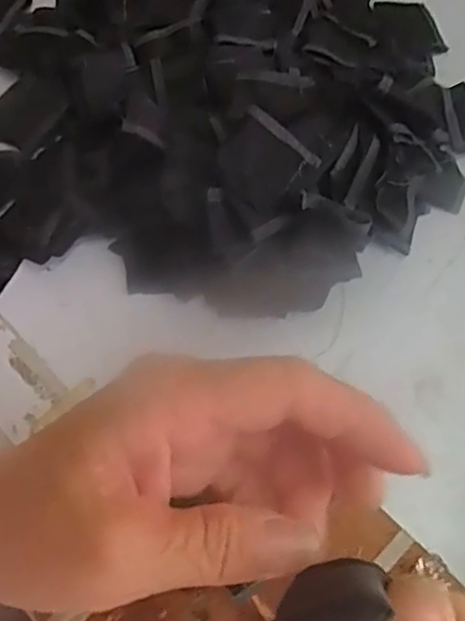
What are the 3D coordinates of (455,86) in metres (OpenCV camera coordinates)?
(0.169, -0.170, 0.514)

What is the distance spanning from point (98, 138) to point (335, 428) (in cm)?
34.2

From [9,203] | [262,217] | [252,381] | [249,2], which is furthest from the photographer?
[249,2]

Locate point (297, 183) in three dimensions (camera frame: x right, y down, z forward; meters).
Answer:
(0.039, -0.077, 0.404)

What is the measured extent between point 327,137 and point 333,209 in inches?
1.84

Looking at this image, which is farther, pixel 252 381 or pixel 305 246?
pixel 305 246

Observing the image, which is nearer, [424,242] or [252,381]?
[252,381]

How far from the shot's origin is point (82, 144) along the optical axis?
46.2 centimetres

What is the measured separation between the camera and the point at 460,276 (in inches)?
18.08

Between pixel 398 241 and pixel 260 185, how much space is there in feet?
0.364

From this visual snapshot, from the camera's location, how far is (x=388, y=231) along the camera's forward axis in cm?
44.1

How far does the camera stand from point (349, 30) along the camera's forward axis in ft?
1.736

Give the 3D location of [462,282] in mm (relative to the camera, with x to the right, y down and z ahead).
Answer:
(157, -18, 457)

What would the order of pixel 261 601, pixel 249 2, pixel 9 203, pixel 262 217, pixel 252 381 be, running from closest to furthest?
pixel 252 381 < pixel 261 601 < pixel 262 217 < pixel 9 203 < pixel 249 2

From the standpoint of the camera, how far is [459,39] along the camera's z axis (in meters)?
0.548

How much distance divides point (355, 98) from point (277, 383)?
31.5 cm

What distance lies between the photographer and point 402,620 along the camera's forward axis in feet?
0.525

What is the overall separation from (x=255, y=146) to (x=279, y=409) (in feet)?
0.863

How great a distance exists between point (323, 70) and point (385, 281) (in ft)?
0.560

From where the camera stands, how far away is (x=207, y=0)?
508 mm

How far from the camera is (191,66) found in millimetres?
488

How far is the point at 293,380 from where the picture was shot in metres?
0.165
